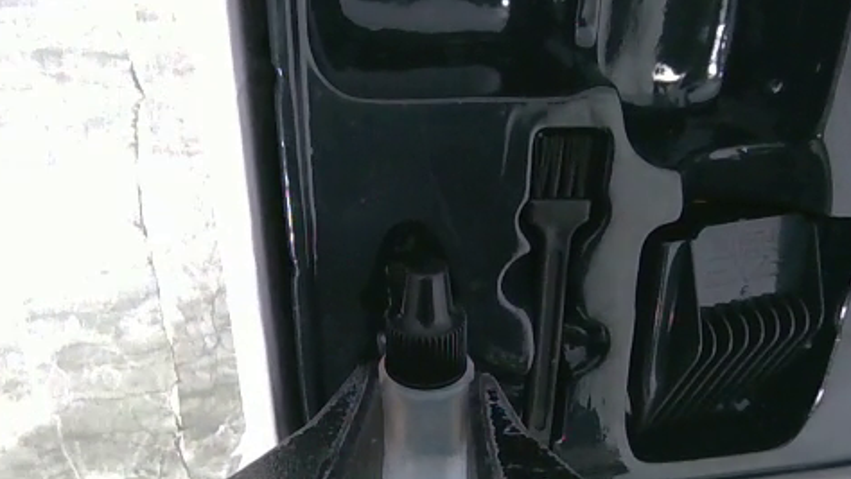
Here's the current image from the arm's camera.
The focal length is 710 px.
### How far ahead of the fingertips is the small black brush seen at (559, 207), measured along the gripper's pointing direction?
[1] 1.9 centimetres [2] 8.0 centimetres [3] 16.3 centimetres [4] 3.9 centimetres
1

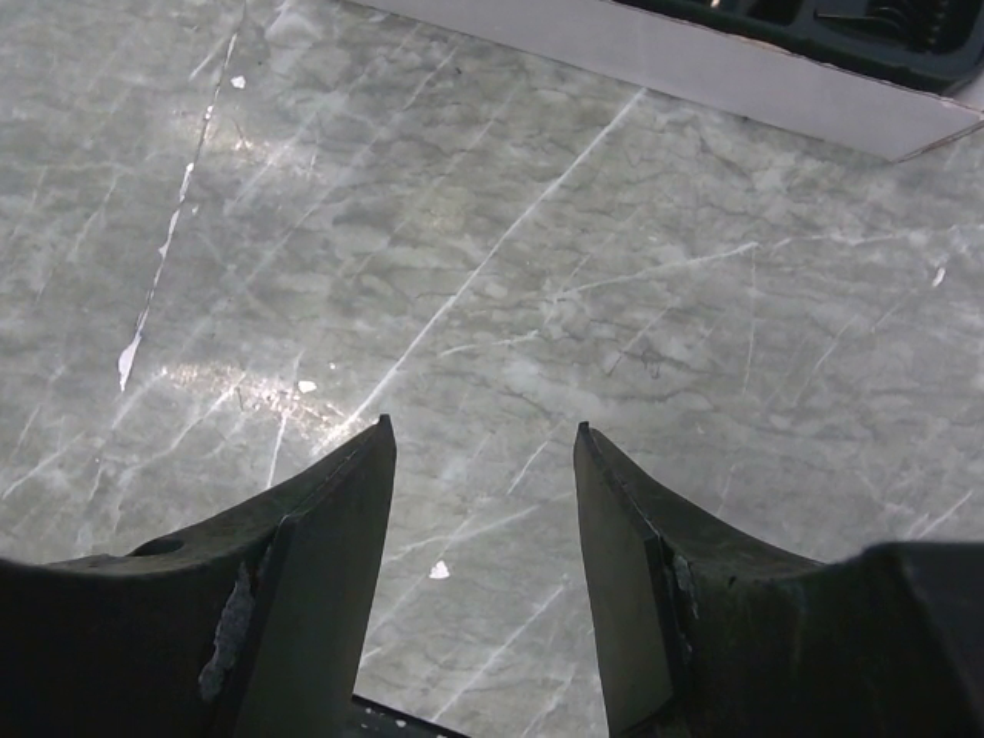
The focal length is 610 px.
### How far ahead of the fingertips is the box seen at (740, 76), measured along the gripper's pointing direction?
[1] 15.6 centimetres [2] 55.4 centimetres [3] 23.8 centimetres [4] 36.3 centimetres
1

